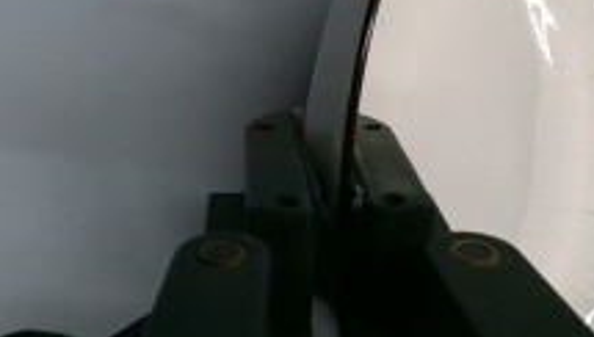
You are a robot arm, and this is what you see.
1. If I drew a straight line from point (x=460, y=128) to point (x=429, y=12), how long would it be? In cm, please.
3.5 cm.
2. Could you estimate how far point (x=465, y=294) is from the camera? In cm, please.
6.9 cm.
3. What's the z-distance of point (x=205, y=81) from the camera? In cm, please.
13.7 cm.
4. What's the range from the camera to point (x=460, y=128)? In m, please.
0.178 m.
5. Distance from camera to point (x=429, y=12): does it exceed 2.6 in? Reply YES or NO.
YES.
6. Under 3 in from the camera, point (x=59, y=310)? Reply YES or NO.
NO.
